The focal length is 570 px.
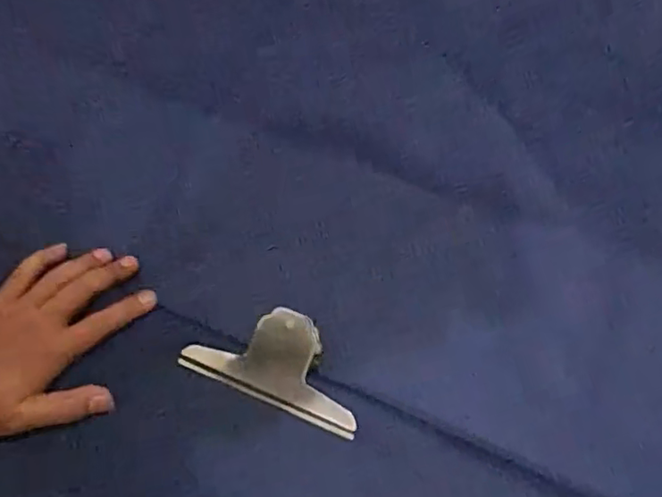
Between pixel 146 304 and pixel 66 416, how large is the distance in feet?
0.32

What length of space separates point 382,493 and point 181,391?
6.47 inches

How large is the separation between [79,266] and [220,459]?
18.9 cm

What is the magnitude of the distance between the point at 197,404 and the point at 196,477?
51 mm

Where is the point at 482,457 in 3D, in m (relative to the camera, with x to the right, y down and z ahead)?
(0.107, 0.147, 0.401)

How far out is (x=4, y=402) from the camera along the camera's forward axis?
1.303 ft

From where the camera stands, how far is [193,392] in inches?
17.01

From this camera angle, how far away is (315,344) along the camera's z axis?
0.42 meters

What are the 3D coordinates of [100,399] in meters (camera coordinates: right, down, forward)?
(-0.168, 0.110, 0.425)

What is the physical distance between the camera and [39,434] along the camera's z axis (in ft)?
1.37

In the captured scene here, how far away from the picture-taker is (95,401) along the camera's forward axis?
16.68 inches

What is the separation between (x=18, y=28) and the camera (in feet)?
3.52

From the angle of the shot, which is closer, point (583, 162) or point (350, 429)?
point (350, 429)

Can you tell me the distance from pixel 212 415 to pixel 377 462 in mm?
126

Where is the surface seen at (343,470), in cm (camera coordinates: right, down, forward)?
(0.9, 15.7, 40.5)

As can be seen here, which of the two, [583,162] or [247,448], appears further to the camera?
[583,162]

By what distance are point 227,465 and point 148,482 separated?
5.7 centimetres

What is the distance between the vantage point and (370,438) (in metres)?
0.41

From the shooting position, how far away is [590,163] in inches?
18.67

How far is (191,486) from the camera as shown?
1.360ft
